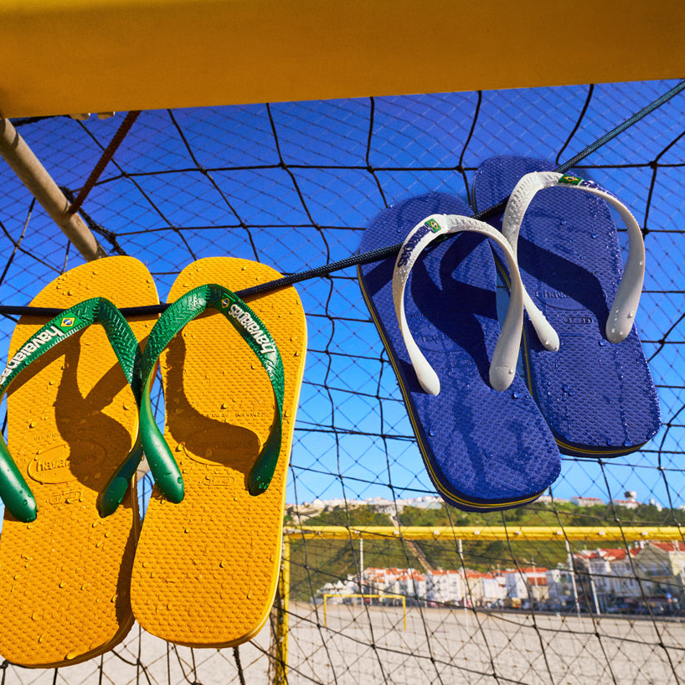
From the image, the width of the blue flip flop at <458, 352> is estimated at 0.09 m.
Between the metal pole at <44, 189> and the white flip flop strap at <512, 316>, the object deeper in the scene is the metal pole.
To fit around the white flip flop strap at <512, 316>, the fingers should spread 0.09 m.
